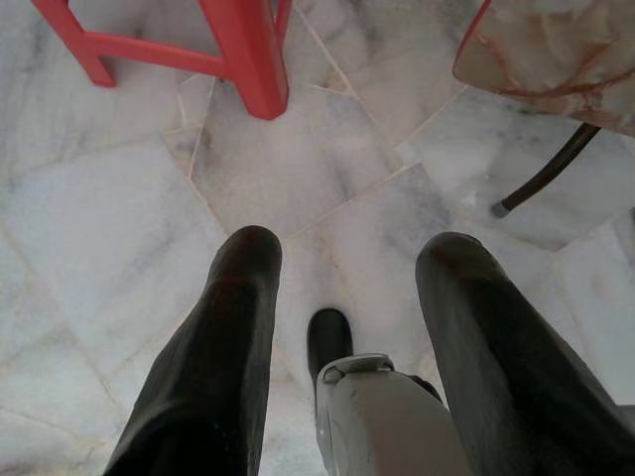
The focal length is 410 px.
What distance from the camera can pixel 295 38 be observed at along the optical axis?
2.293 feet

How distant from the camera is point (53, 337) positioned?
647 millimetres

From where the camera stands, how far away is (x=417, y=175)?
678mm

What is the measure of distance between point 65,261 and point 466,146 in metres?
0.694

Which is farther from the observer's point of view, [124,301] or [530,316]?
[124,301]

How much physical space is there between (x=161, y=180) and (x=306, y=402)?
1.411ft

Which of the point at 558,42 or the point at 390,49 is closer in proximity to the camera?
the point at 558,42

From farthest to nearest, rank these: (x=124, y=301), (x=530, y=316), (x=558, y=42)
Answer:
1. (x=124, y=301)
2. (x=558, y=42)
3. (x=530, y=316)

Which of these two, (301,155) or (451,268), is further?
(301,155)

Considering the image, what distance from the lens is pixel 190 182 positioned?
26.29 inches

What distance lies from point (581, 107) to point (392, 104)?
0.331 m

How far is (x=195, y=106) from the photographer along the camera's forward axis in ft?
2.230

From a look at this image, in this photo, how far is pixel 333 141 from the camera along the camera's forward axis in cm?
68.0

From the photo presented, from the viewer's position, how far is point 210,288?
0.078 metres

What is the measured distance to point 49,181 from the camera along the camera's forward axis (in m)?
0.669

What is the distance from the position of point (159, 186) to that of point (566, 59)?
581 mm

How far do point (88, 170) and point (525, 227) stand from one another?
0.738 meters

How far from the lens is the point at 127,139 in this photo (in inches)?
26.56

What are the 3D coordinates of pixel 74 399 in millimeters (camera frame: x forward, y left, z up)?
(639, 390, -258)

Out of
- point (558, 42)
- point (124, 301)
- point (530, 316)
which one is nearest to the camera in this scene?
point (530, 316)

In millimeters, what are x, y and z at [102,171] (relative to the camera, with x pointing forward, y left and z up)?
(670, 362, 111)

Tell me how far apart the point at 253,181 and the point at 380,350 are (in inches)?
13.55

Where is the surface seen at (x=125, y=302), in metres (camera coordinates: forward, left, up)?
(0.651, 0.314, -0.106)
